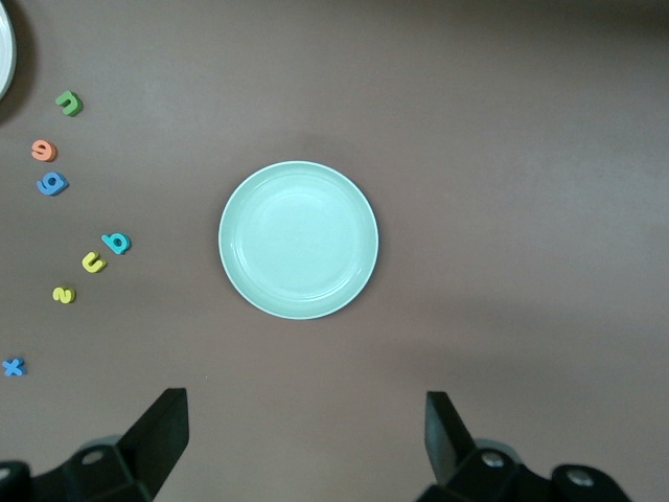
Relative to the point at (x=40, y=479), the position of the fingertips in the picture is higher.
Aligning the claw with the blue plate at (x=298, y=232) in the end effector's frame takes 4 cm to the left and 4 cm up.
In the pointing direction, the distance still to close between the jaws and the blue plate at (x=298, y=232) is 36 cm.
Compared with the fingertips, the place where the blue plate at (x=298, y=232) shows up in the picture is higher.
